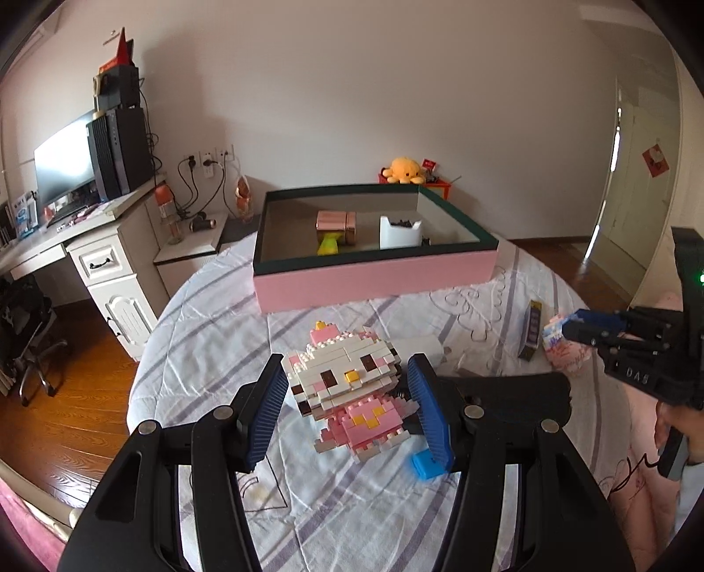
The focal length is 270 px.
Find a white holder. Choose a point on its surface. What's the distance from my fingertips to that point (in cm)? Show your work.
Where the fingertips would meet: at (345, 360), depth ≈ 13.1 cm
White holder: at (401, 233), depth ≈ 30.6 cm
Ahead = object depth − fingertip depth = 30.6 − 13.1 = 17.5 cm
Right of the fingertips ≈ 6.5 cm
Down from the fingertips ≈ -10.0 cm
Distance = √(ahead² + right² + down²) = √(17.5² + 6.5² + (-10.0)²) = 21.2 cm
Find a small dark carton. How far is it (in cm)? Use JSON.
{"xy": [533, 330], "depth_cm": 21.9}
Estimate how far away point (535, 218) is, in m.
1.780
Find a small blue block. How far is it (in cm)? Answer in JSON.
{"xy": [425, 467], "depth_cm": 14.0}
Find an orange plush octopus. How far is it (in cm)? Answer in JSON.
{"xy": [403, 170], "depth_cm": 116.7}
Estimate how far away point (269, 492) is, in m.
0.132
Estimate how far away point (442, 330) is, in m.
0.251
